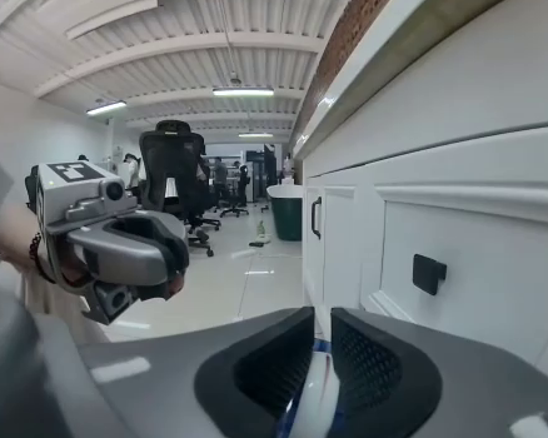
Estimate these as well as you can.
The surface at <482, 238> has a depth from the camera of 8.0 cm.
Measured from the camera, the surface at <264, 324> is 8.3 cm away.
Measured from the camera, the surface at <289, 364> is 8.0 cm away.
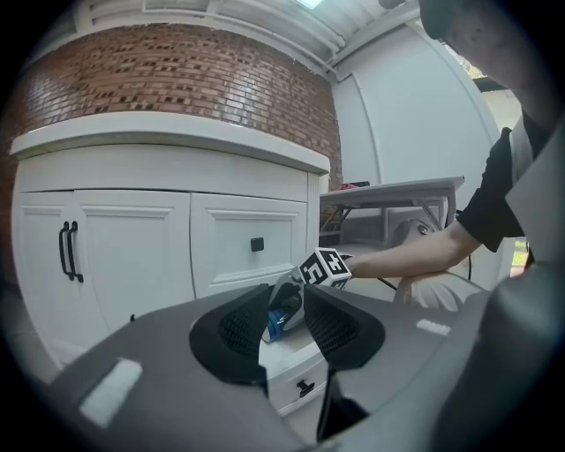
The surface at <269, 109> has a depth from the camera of 85.5 cm.
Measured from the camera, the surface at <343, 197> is 65.7 cm away.
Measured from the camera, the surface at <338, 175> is 133.0 cm away.
